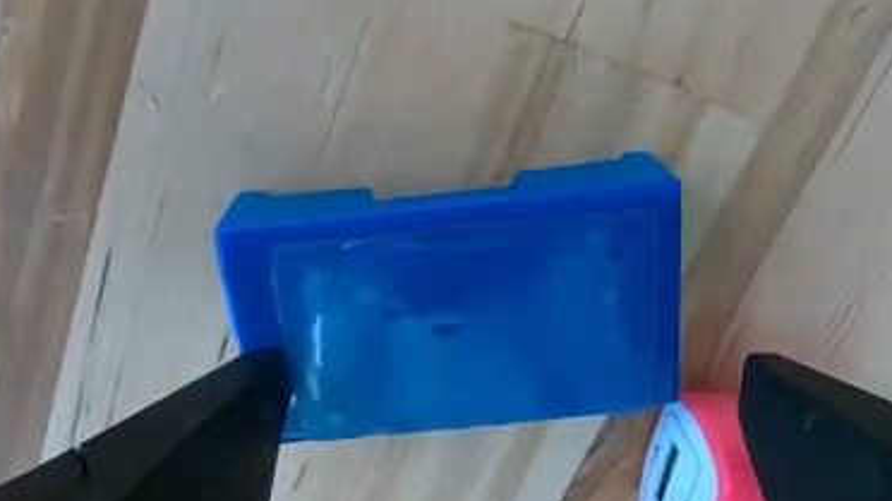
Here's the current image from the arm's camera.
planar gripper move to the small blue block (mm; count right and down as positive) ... [-6, -13]
